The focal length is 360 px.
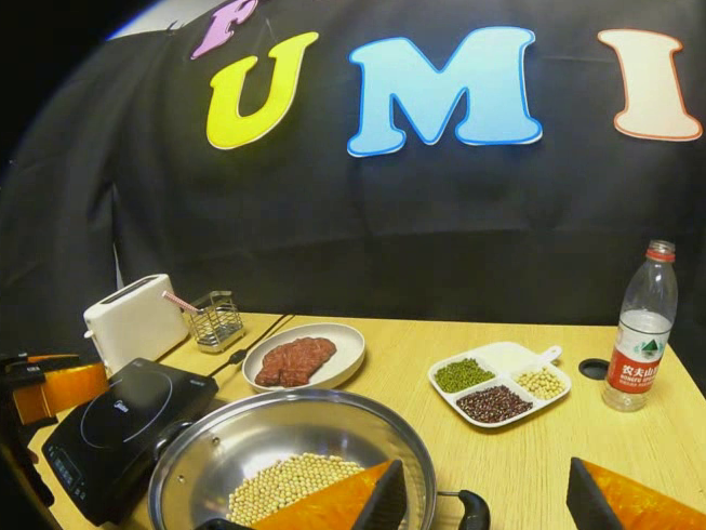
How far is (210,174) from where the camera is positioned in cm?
83.8

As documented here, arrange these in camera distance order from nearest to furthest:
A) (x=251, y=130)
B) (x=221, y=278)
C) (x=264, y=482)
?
(x=264, y=482), (x=251, y=130), (x=221, y=278)

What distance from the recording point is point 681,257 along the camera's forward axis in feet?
1.33

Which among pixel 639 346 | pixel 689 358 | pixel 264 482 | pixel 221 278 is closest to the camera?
pixel 639 346

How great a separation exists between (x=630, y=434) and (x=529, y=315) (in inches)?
13.88

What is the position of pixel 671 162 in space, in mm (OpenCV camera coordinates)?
(502, -238, 385)

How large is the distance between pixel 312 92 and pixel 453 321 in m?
0.63

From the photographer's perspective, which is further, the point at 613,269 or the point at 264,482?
the point at 613,269

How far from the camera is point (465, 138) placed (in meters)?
0.55

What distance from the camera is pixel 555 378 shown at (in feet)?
1.19

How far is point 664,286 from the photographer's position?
0.23 metres

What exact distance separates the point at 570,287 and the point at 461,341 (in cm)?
22.9

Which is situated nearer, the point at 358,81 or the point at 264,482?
the point at 264,482

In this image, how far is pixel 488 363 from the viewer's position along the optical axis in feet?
1.42

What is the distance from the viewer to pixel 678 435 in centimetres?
20.0

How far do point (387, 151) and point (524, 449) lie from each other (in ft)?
1.92

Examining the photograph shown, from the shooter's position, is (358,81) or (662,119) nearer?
(662,119)

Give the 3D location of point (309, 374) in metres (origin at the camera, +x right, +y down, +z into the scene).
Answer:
(-0.075, 0.184, 0.513)

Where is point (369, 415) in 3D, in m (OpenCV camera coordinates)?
(0.007, 0.163, 0.309)

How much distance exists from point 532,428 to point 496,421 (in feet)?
0.14

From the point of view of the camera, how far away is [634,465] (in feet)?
0.64

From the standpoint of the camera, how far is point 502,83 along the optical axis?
1.646 feet

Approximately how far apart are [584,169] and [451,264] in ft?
1.02
